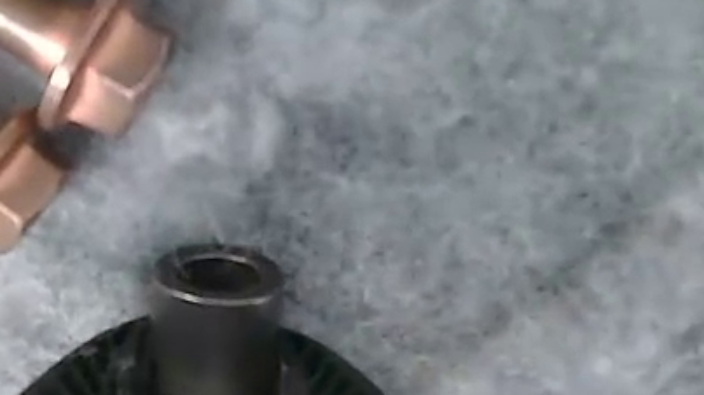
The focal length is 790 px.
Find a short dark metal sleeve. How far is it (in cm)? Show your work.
Position in the image: (215, 294)
Edges: (152, 374), (279, 379)
Size in pixels = √((279 − 152)² + (379 − 374)²) = 127 px
True size ≈ 1.8 cm
Distance from the camera = focal length × true size ÷ size in pixels = 790 × 1.8 ÷ 127 = 11.2 cm
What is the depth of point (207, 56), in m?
0.10
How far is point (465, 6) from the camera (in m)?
0.10
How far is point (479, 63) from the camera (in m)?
0.10
